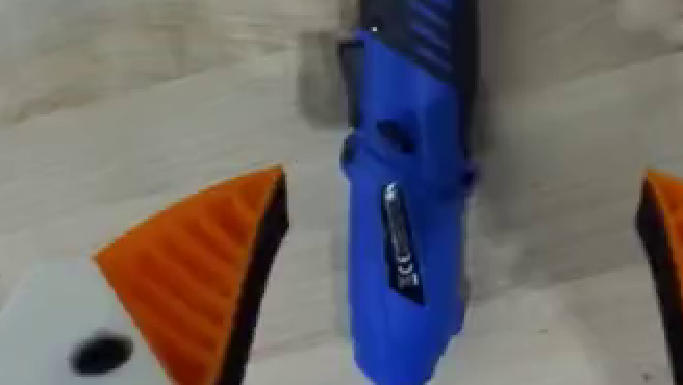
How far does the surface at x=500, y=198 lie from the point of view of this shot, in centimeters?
33.8 cm.
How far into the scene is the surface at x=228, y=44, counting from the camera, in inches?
13.4 in.
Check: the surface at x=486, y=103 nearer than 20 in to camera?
Yes.
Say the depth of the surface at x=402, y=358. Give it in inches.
12.5 in.
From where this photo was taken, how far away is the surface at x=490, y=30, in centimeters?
31.6 cm.
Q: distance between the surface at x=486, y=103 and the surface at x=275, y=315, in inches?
5.7 in.
